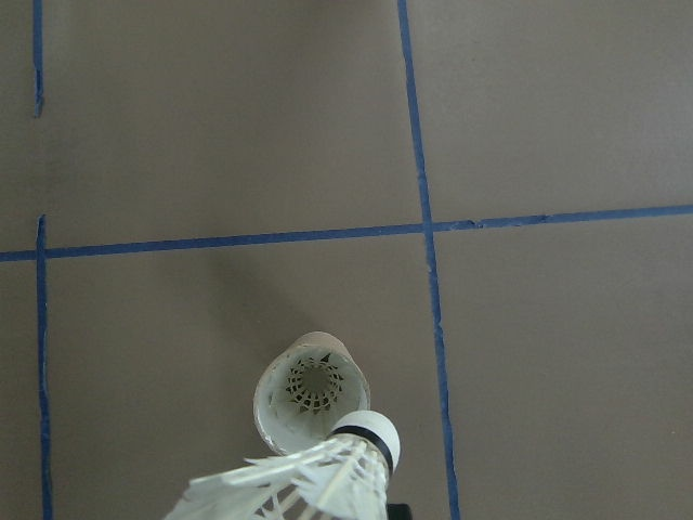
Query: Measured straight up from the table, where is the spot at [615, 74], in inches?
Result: around 0.0 inches
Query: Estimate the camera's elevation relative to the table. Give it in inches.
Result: around 20.7 inches
